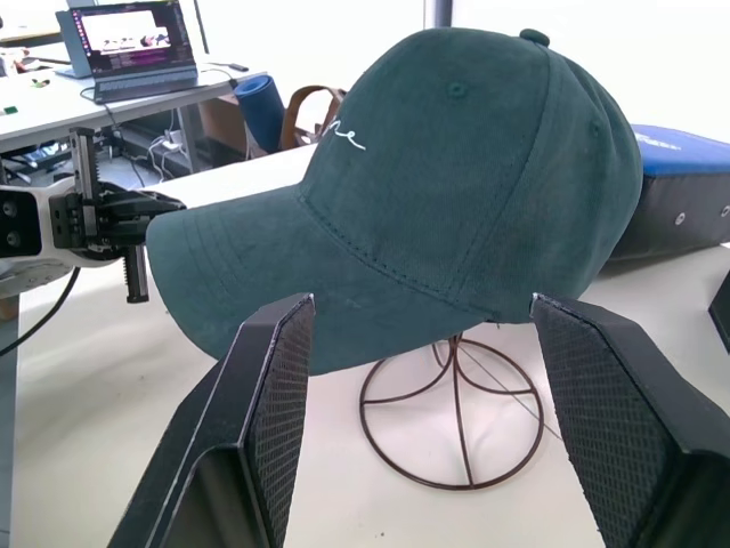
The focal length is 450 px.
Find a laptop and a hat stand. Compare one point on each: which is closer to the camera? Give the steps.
Laptop: at (135, 45), depth ≈ 111.8 cm
Hat stand: at (457, 376), depth ≈ 41.5 cm
Compare the depths: 41.5 < 111.8
Closer: hat stand
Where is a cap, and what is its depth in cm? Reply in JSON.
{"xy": [470, 185], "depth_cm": 18.8}
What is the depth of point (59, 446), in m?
0.38
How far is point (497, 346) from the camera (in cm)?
44.3
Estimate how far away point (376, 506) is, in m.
0.32
